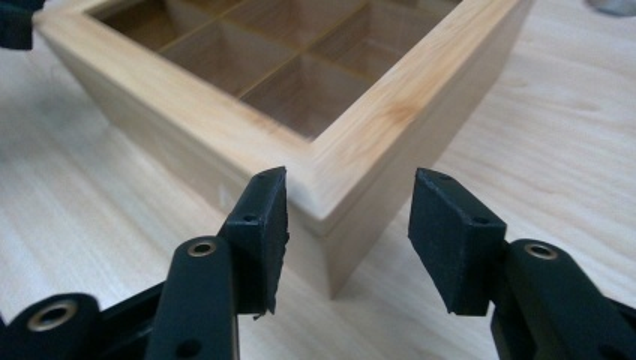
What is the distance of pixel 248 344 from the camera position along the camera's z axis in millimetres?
161

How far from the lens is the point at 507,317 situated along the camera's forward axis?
2.61 inches

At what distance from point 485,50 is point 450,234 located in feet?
0.479

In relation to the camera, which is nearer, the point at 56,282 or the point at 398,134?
the point at 398,134

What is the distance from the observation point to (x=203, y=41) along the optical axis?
205 millimetres

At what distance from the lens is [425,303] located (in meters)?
0.167

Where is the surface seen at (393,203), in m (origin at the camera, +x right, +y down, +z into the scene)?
(0.042, 0.013, 0.178)

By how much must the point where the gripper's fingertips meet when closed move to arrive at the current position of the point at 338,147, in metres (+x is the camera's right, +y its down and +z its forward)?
(-0.001, -0.019, 0.018)

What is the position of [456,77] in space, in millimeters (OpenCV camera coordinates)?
(68, -50, 160)

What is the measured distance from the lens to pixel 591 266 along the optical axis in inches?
6.81

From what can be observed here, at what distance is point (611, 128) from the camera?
0.227 meters

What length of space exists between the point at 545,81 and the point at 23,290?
1.270 ft

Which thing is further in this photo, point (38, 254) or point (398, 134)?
point (38, 254)

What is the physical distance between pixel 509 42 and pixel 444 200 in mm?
210

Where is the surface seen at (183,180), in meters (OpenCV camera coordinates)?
(-0.090, 0.001, 0.220)

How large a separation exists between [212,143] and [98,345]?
9.4 cm

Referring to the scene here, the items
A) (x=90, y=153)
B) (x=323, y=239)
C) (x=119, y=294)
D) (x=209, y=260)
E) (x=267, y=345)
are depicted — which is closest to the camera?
(x=209, y=260)

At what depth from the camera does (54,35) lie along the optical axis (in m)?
0.191

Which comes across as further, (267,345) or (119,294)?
(119,294)

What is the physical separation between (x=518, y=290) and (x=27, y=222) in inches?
10.82

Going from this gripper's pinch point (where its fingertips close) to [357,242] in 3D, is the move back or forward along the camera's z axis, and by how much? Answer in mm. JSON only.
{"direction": "forward", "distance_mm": 46}

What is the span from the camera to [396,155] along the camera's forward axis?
5.41 inches

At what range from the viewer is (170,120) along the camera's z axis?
0.485 ft

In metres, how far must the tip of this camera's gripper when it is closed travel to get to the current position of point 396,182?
0.060

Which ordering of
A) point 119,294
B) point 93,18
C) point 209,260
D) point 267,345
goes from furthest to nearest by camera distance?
1. point 93,18
2. point 119,294
3. point 267,345
4. point 209,260

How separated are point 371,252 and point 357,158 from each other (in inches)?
3.07

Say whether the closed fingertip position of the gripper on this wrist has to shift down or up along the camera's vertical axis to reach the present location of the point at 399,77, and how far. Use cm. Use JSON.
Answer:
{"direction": "up", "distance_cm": 5.5}
